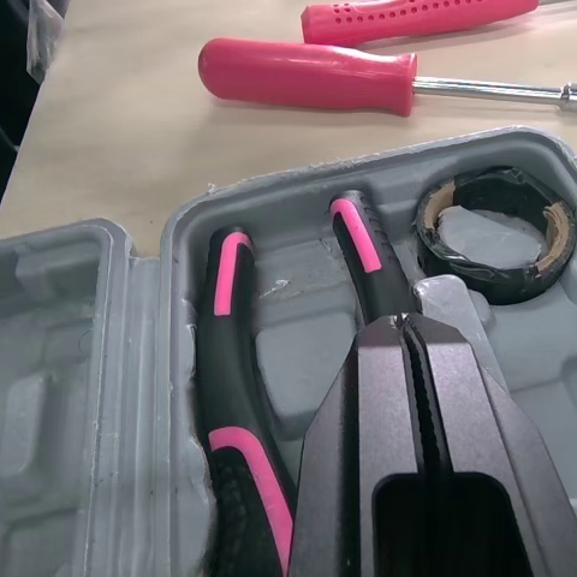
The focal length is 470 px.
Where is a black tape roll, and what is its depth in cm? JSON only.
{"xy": [509, 191], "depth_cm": 14.6}
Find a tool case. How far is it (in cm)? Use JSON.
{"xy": [89, 475], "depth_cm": 9.9}
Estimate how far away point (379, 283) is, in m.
0.117
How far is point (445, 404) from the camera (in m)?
0.065
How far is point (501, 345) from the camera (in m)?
0.123
